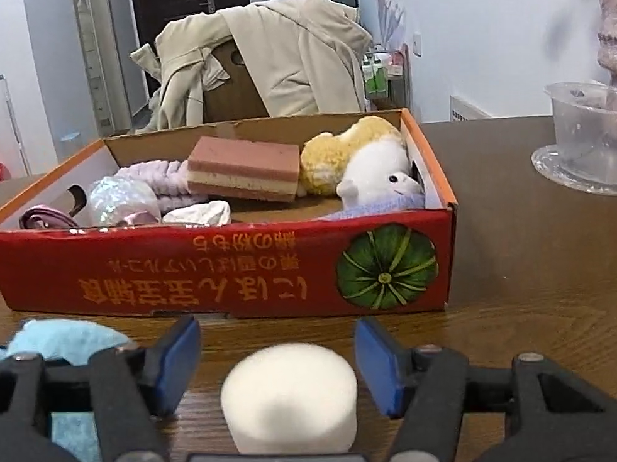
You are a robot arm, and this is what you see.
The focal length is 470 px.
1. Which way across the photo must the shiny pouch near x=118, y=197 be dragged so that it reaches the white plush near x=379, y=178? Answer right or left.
Right
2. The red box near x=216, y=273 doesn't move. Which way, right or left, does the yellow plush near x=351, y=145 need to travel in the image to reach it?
Left
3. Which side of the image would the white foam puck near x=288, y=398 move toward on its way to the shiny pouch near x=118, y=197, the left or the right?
Left
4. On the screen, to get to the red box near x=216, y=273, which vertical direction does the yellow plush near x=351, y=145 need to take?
Down
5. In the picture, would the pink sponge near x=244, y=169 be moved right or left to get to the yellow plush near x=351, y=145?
Right
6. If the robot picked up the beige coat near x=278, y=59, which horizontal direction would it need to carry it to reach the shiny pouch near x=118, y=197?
Left
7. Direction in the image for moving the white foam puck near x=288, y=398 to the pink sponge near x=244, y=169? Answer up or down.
Up
